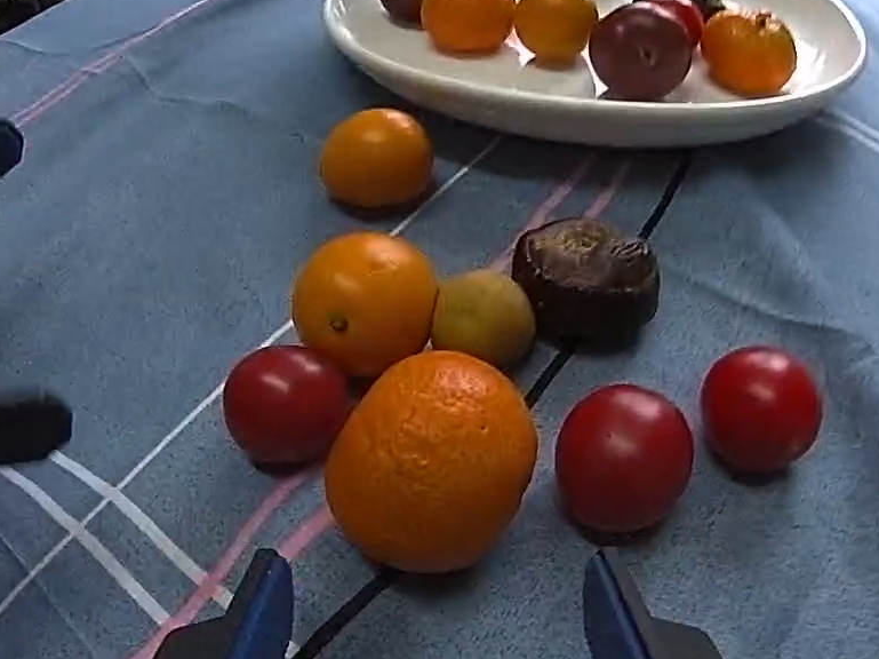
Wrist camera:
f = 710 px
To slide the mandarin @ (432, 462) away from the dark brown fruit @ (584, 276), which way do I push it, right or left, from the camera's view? Left
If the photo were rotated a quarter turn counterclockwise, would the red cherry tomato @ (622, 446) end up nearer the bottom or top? Top
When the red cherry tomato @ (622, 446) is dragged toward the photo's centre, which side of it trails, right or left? Right
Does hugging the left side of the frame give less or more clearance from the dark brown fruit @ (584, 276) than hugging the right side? More
